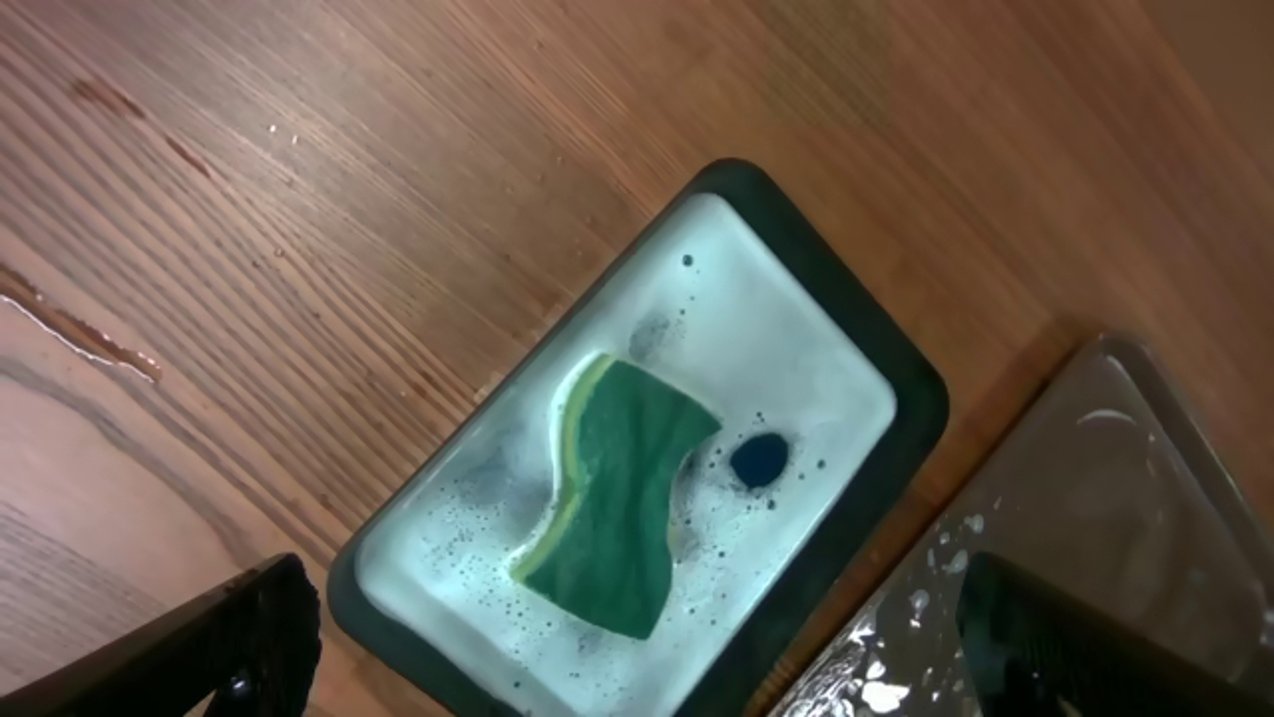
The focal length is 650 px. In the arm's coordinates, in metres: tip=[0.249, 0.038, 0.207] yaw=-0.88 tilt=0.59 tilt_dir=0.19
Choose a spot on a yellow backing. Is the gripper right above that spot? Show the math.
Yellow backing: at (572, 443)
Spot straight below the gripper: (495, 455)
Gap right in the picture ≈ 0.032 m
Gap up in the picture ≈ 0.006 m
Picture right, in the arm's axes = (cos(yaw), sin(yaw)) = (cos(-0.88), sin(-0.88)) = (0.637, -0.771)
Picture up, in the arm's axes = (-sin(yaw), cos(yaw)) = (0.771, 0.637)
Move = gap right × picture right + gap up × picture up = 0.032 × (0.637, -0.771) + 0.006 × (0.771, 0.637) = (0.025, -0.021) m
Target = tip + move = (0.249, 0.038) + (0.025, -0.021) = (0.274, 0.017) m
Length of the move = √(0.025² + (-0.021)²) = 0.033 m
Lined up (within 0.02 m)? 0.033 ≥ 0.02, so no
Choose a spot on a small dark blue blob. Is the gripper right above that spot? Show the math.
Small dark blue blob: at (757, 463)
Spot straight below the gripper: (495, 455)
Gap right in the picture ≈ 0.135 m
Gap up in the picture ≈ -0.008 m
Picture right, in the arm's axes = (cos(yaw), sin(yaw)) = (cos(-0.88), sin(-0.88)) = (0.637, -0.771)
Picture up, in the arm's axes = (-sin(yaw), cos(yaw)) = (0.771, 0.637)
Move = gap right × picture right + gap up × picture up = 0.135 × (0.637, -0.771) + (-0.008) × (0.771, 0.637) = (0.080, -0.109) m
Target = tip + move = (0.249, 0.038) + (0.080, -0.109) = (0.329, -0.071) m
Length of the move = √(0.080² + (-0.109)²) = 0.135 m
Lined up (within 0.02 m)? 0.135 ≥ 0.02, so no
